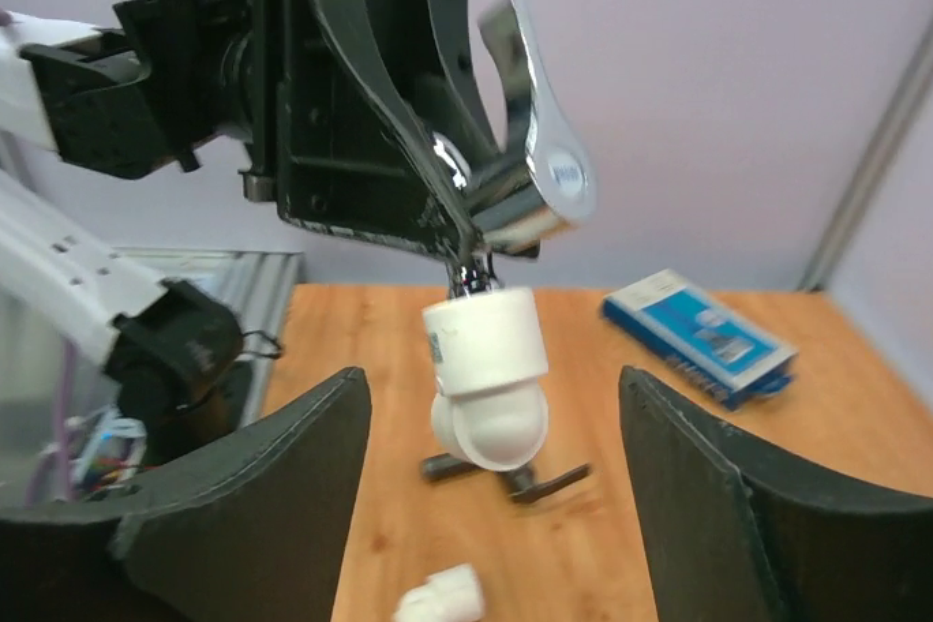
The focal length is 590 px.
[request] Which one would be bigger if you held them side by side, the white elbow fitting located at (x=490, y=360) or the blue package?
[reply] The blue package
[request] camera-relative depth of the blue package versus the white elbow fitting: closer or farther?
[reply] Farther
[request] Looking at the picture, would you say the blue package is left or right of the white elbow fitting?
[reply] Right
